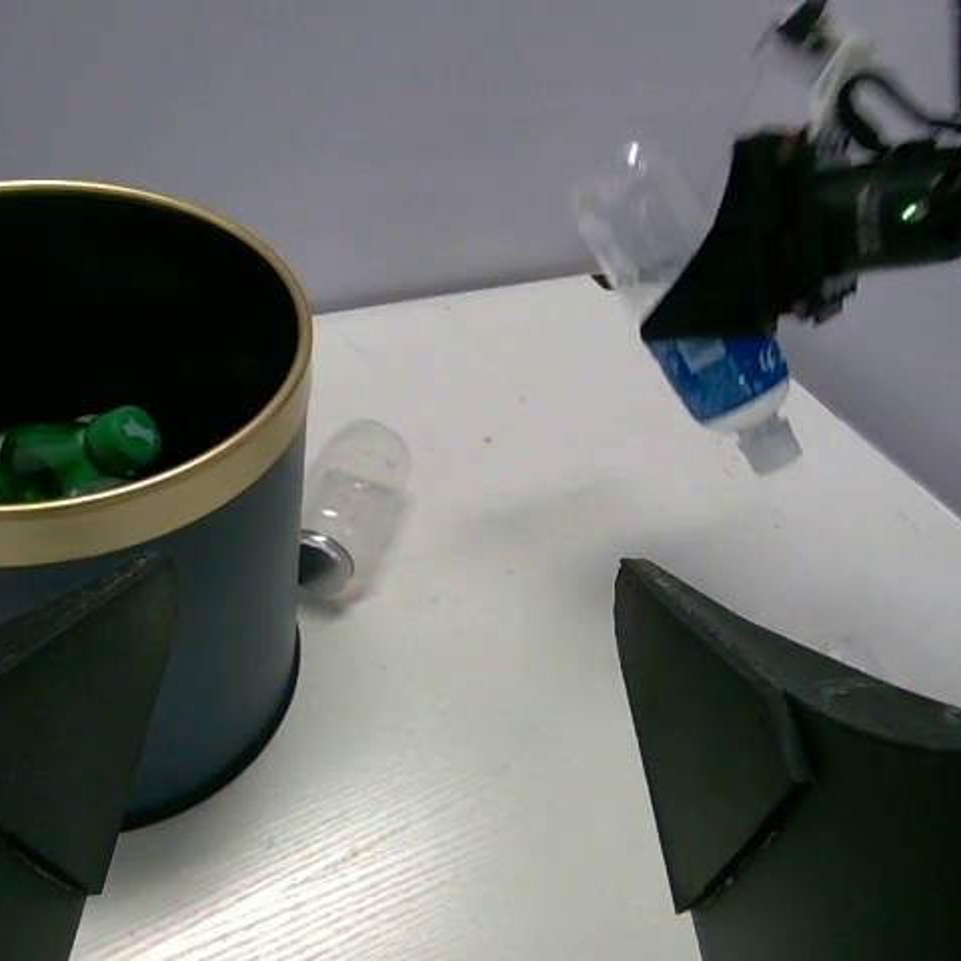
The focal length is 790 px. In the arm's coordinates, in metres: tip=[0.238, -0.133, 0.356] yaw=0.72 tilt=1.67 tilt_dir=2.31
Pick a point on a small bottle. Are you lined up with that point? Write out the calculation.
Small bottle: at (357, 481)
Going straight down, the gripper lands: below the image
Offset right in the image ≈ 0.008 m
Offset up in the image ≈ 0.307 m
Image right, in the arm's axes = (cos(yaw), sin(yaw)) = (cos(0.72), sin(0.72)) = (0.752, 0.659)
Image up, in the arm's axes = (-sin(yaw), cos(yaw)) = (-0.659, 0.752)
Move = offset right · image right + offset up · image up = 0.008 · (0.752, 0.659) + 0.307 · (-0.659, 0.752) = (-0.196, 0.236) m
Goal = tip + move = (0.238, -0.133) + (-0.196, 0.236) = (0.042, 0.103) m
Distance to move = √((-0.196)² + 0.236²) = 0.307 m
Lined up (within 0.02 m)? 0.307 ≥ 0.02, so no
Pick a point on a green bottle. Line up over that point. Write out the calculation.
Green bottle: at (45, 461)
Going straight down, the gripper lands: below the image
Offset right in the image ≈ -0.150 m
Offset up in the image ≈ 0.182 m
Image right, in the arm's axes = (cos(yaw), sin(yaw)) = (cos(0.72), sin(0.72)) = (0.752, 0.659)
Image up, in the arm's axes = (-sin(yaw), cos(yaw)) = (-0.659, 0.752)
Move = offset right · image right + offset up · image up = -0.150 · (0.752, 0.659) + 0.182 · (-0.659, 0.752) = (-0.233, 0.038) m
Goal = tip + move = (0.238, -0.133) + (-0.233, 0.038) = (0.005, -0.095) m
Distance to move = √((-0.233)² + 0.038²) = 0.236 m
Lined up before the move (within 0.02 m)? 0.236 ≥ 0.02, so no
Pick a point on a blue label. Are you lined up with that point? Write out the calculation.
Blue label: at (717, 379)
Going straight down, the gripper lands: below the image
Offset right in the image ≈ 0.200 m
Offset up in the image ≈ 0.273 m
Image right, in the arm's axes = (cos(yaw), sin(yaw)) = (cos(0.72), sin(0.72)) = (0.752, 0.659)
Image up, in the arm's axes = (-sin(yaw), cos(yaw)) = (-0.659, 0.752)
Move = offset right · image right + offset up · image up = 0.200 · (0.752, 0.659) + 0.273 · (-0.659, 0.752) = (-0.030, 0.337) m
Goal = tip + move = (0.238, -0.133) + (-0.030, 0.337) = (0.208, 0.204) m
Distance to move = √((-0.030)² + 0.337²) = 0.338 m
Lined up (within 0.02 m)? 0.338 ≥ 0.02, so no
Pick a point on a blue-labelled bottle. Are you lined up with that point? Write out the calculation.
Blue-labelled bottle: at (641, 219)
Going straight down, the gripper lands: below the image
Offset right in the image ≈ 0.145 m
Offset up in the image ≈ 0.338 m
Image right, in the arm's axes = (cos(yaw), sin(yaw)) = (cos(0.72), sin(0.72)) = (0.752, 0.659)
Image up, in the arm's axes = (-sin(yaw), cos(yaw)) = (-0.659, 0.752)
Move = offset right · image right + offset up · image up = 0.145 · (0.752, 0.659) + 0.338 · (-0.659, 0.752) = (-0.114, 0.350) m
Goal = tip + move = (0.238, -0.133) + (-0.114, 0.350) = (0.124, 0.217) m
Distance to move = √((-0.114)² + 0.350²) = 0.368 m
Lined up (within 0.02 m)? 0.368 ≥ 0.02, so no
